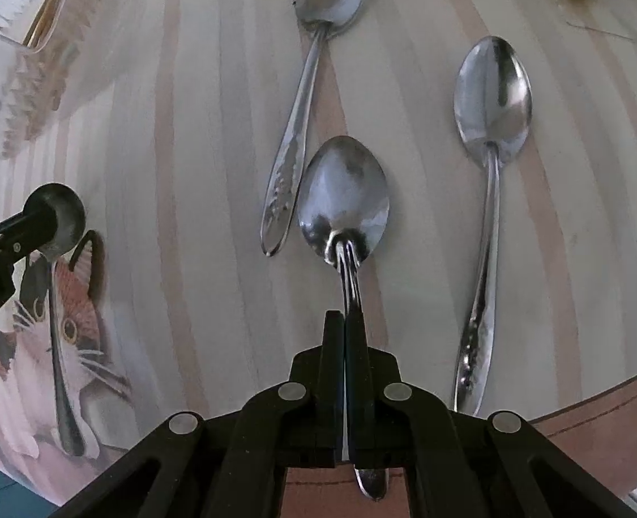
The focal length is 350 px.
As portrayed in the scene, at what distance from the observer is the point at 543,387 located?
123 mm

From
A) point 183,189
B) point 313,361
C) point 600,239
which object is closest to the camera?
point 313,361

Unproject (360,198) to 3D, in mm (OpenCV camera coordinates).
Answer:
(16, -23, 131)

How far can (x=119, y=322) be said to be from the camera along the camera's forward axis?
0.546ft

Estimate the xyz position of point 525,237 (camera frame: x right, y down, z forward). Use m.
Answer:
(0.086, -0.008, 0.128)

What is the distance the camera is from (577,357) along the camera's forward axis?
0.394ft

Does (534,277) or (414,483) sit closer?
(414,483)

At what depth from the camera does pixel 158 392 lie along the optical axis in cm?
16.0

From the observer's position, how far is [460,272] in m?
0.134

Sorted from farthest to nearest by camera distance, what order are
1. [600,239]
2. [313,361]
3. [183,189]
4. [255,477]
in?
[183,189], [600,239], [313,361], [255,477]

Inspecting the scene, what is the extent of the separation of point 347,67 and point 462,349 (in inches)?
5.39

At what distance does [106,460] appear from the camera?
0.168 m

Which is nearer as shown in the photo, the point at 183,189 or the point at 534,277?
the point at 534,277

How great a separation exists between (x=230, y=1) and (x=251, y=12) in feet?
0.069

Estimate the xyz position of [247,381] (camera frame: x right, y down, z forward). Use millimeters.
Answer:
(-33, 56, 150)

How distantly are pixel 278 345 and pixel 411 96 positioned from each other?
0.125 m

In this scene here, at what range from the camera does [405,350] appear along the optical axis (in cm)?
13.7

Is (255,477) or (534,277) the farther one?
(534,277)

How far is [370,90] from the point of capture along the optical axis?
14.4 centimetres

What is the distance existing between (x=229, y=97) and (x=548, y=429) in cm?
22.3

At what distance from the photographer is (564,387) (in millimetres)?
121

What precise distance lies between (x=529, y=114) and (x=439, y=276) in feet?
0.266

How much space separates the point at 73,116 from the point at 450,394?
0.917ft
